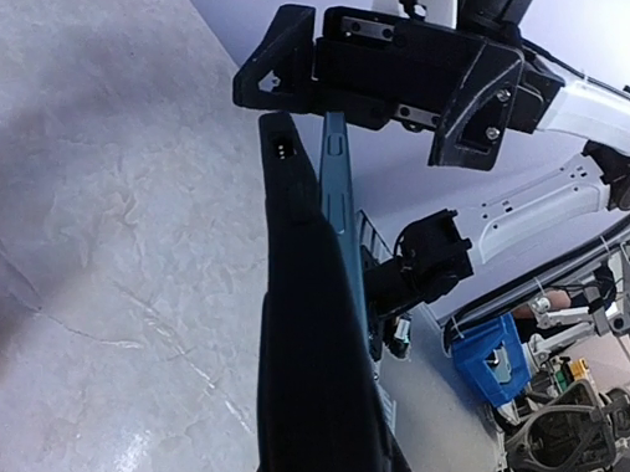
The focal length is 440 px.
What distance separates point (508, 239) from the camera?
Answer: 499 millimetres.
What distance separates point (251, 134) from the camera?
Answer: 529 millimetres.
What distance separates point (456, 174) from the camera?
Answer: 700 millimetres.
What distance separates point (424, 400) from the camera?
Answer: 569 millimetres.
